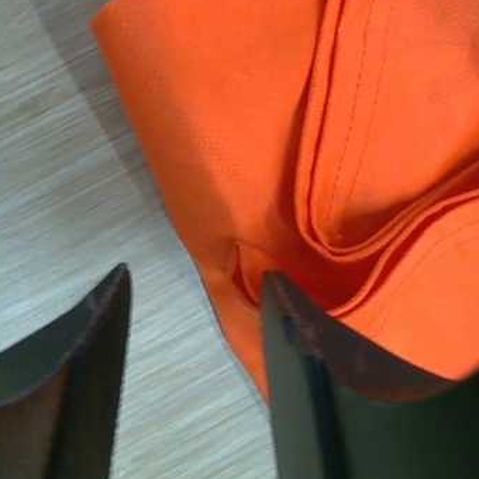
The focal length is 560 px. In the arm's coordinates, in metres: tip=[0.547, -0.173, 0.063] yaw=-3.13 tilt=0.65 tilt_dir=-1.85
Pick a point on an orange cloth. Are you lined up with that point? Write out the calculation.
Orange cloth: at (383, 71)
Where the gripper would land if lowered straight down: (184, 251)
Offset right in the picture ≈ 0.057 m
Offset up in the picture ≈ 0.054 m
Picture right, in the arm's axes = (cos(yaw), sin(yaw)) = (cos(-3.13), sin(-3.13)) = (-1.000, -0.012)
Picture up, in the arm's axes = (-sin(yaw), cos(yaw)) = (0.012, -1.000)
Move = offset right * picture right + offset up * picture up = 0.057 * (-1.000, -0.012) + 0.054 * (0.012, -1.000) = (-0.056, -0.055) m
Target = tip + move = (0.547, -0.173) + (-0.056, -0.055) = (0.491, -0.228) m
Distance to move = sqrt((-0.056)^2 + (-0.055)^2) = 0.078 m
Lined up (within 0.02 m)? 0.078 >= 0.02, so no
